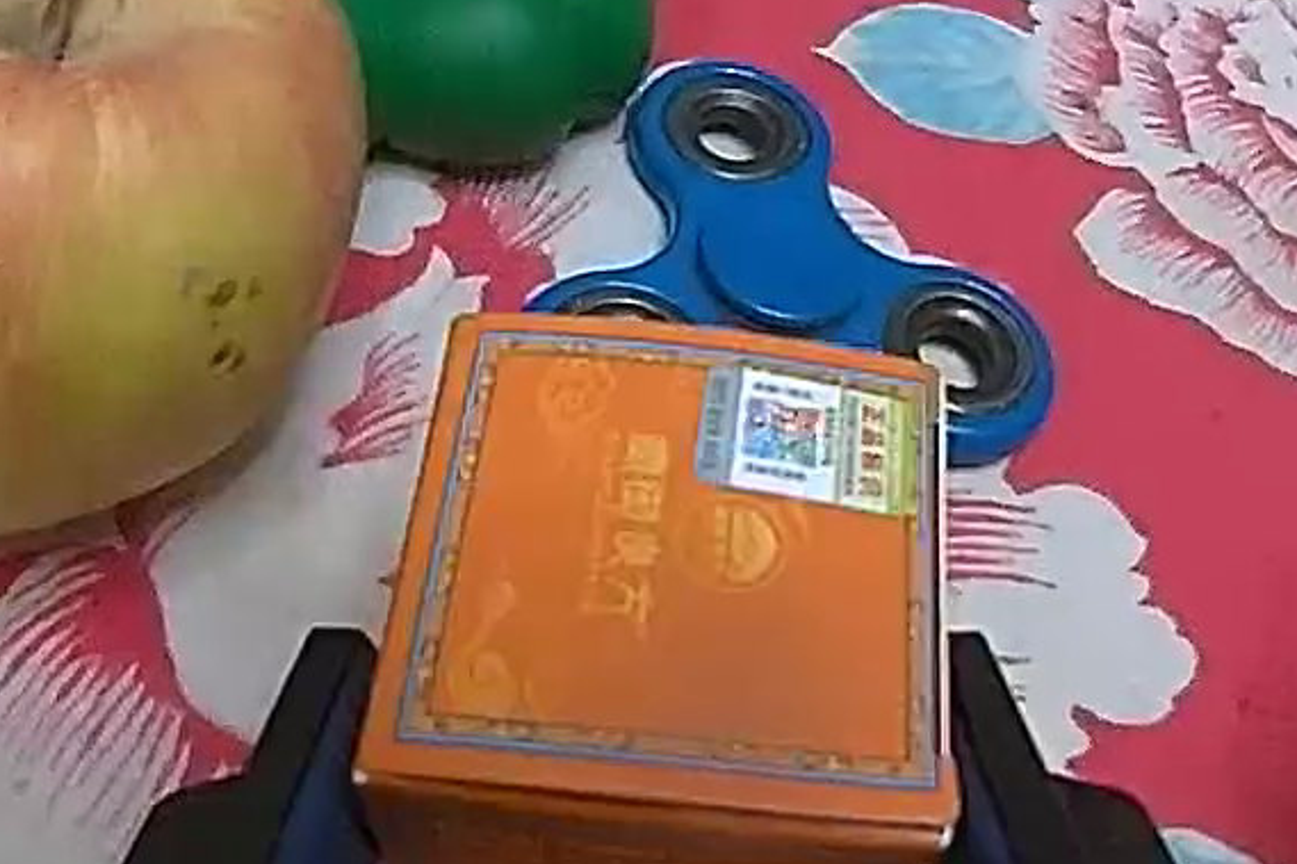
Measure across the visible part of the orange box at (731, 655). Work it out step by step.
Physical size ≈ 4.1 cm
Edge pixels: (390, 611), (939, 682)
Size in pixels = √((939 − 390)² + (682 − 611)²) = 554 px
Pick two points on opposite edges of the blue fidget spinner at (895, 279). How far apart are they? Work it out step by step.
Physical size ≈ 5.7 cm
Edge pixels: (645, 189), (1039, 332)
Size in pixels = √((1039 − 645)² + (332 − 189)²) = 419 px
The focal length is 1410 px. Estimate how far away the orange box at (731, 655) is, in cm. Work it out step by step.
Distance = focal length × physical size ÷ size in pixels = 1410 × 4.1 ÷ 554 = 10.4 cm
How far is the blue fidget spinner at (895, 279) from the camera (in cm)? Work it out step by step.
Distance = focal length × physical size ÷ size in pixels = 1410 × 5.7 ÷ 419 = 19.2 cm
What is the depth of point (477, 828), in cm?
9.8
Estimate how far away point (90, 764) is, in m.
0.14
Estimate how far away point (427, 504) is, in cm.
10.8
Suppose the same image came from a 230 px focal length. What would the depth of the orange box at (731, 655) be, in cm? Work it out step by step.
Distance = focal length × physical size ÷ size in pixels = 230 × 4.1 ÷ 554 = 1.7 cm
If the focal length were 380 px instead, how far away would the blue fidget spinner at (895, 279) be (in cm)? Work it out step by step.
Distance = focal length × physical size ÷ size in pixels = 380 × 5.7 ÷ 419 = 5.2 cm
